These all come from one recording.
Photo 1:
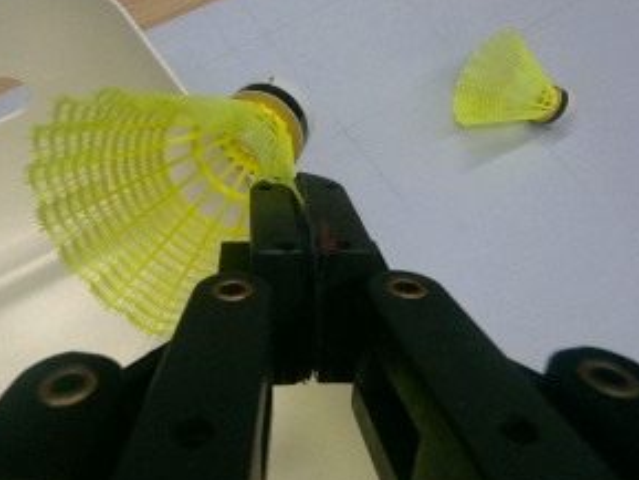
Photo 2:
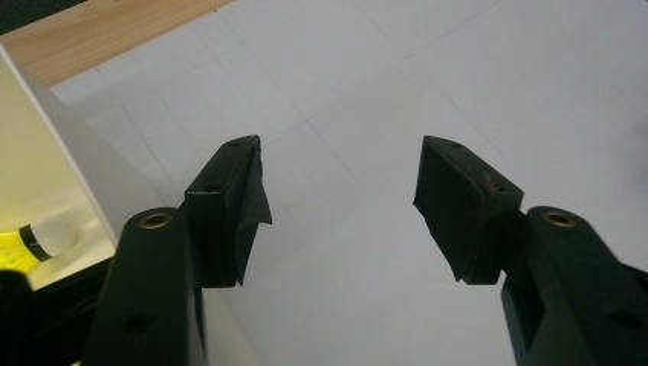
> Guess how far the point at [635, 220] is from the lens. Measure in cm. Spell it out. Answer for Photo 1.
thirty-six centimetres
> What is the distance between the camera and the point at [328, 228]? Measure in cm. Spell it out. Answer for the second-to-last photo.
ten centimetres
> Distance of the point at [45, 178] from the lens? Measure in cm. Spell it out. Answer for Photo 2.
twenty-two centimetres
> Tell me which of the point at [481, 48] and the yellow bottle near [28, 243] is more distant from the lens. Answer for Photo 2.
the point at [481, 48]
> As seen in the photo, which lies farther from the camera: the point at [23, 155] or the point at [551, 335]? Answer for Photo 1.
the point at [551, 335]
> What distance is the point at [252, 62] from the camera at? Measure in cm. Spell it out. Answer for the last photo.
thirty centimetres
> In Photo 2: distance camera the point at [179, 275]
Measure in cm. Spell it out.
six centimetres
